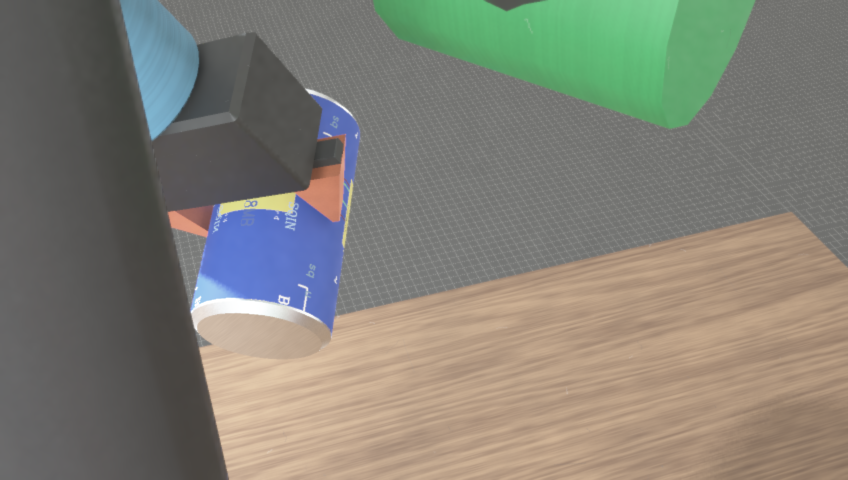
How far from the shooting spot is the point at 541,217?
5.808ft

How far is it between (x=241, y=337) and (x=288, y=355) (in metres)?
0.03

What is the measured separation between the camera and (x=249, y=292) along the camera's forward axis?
0.42 metres

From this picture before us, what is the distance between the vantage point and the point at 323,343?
44.7 centimetres

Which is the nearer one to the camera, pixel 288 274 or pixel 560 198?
pixel 288 274

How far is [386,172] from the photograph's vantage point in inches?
73.80

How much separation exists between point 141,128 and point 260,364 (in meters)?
0.50

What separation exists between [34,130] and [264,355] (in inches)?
13.68

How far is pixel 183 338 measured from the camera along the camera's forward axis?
0.586ft

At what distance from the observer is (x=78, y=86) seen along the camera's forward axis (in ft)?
0.43

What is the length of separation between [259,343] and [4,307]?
31.6cm

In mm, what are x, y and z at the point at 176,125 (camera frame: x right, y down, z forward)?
(-95, -44, 366)

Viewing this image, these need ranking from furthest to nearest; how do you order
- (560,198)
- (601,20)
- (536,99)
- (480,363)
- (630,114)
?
(536,99)
(560,198)
(480,363)
(630,114)
(601,20)

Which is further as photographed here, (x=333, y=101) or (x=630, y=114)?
(x=333, y=101)

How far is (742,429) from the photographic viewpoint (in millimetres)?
596

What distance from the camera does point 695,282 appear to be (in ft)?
2.29

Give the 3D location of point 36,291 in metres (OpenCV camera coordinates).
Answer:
(-0.057, 0.008, 0.140)
